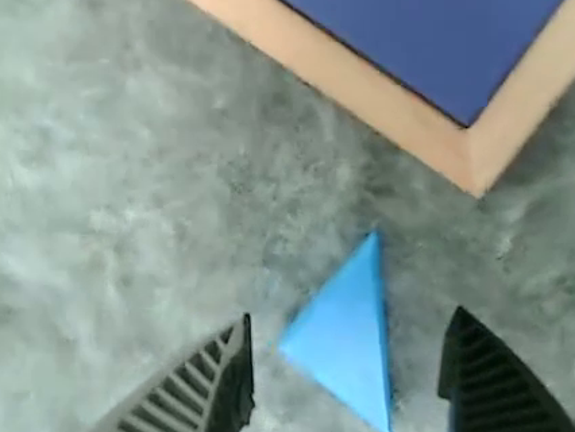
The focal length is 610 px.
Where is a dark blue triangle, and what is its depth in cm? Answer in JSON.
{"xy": [444, 14], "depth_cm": 11.7}
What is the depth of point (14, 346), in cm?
16.3
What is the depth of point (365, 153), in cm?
13.5
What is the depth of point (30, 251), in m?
0.156
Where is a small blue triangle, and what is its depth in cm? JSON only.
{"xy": [334, 342], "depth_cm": 13.8}
